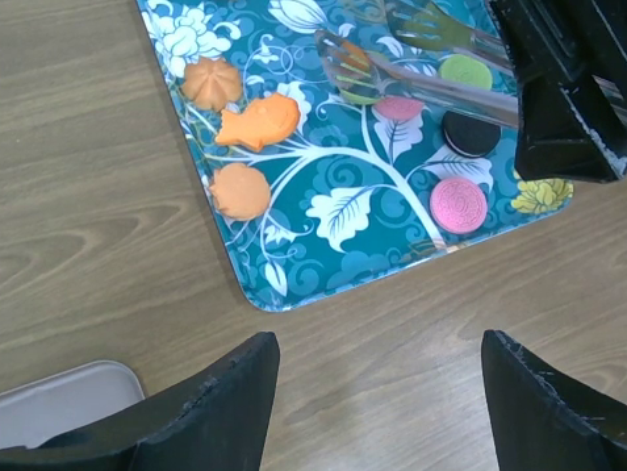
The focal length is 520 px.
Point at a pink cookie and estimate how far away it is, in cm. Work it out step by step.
Pixel: (456, 200)
Edges: (430, 205), (487, 205)
Size in pixels = 487 − 430 = 57 px
Actual size ≈ 4.4 cm
Depth = focal length × actual size / size in pixels = 520 × 4.4 / 57 = 40.1 cm
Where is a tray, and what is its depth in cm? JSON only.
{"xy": [346, 223], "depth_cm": 36.8}
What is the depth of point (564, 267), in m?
0.402
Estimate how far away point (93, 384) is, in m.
0.309
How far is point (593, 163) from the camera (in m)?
0.244
